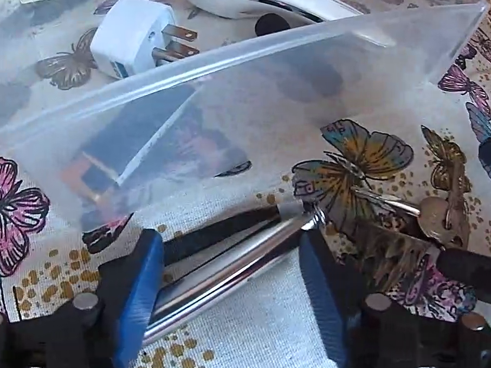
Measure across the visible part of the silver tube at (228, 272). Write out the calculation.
True size ~ 1.3 cm
Edges: (218, 256), (237, 287)
Size in the image = sqrt((237 - 218)**2 + (287 - 256)**2) = 36 px
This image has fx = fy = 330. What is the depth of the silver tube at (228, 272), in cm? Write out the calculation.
Depth = focal length * true size / size in the image = 330 * 1.3 / 36 = 11.9 cm
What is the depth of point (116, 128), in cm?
8.0
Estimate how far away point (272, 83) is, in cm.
10.2
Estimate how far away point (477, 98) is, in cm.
20.7
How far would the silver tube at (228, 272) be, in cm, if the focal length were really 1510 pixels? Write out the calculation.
Depth = focal length * true size / size in the image = 1510 * 1.3 / 36 = 54.5 cm
